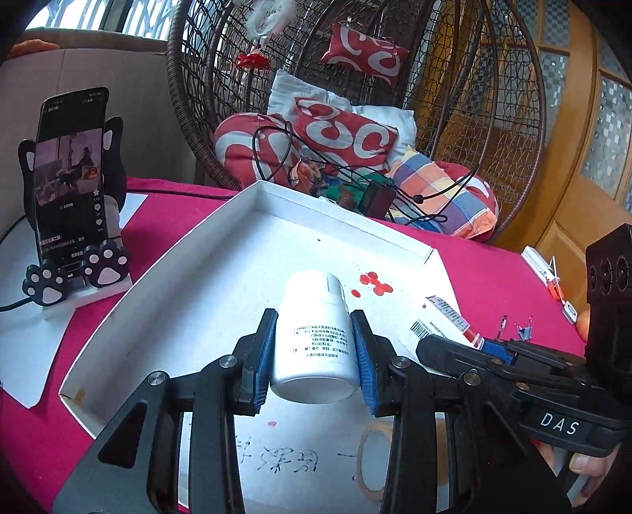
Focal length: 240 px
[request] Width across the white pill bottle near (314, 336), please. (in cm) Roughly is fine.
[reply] Somewhere near 3 centimeters.
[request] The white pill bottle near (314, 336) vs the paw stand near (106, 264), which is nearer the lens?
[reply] the white pill bottle
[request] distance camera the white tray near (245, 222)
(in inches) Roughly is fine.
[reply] About 11 inches from the camera.
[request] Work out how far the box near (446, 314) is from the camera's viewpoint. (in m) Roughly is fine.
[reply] The depth is 0.12 meters.
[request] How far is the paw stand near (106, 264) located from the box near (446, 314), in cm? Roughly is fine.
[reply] About 23 centimeters apart.
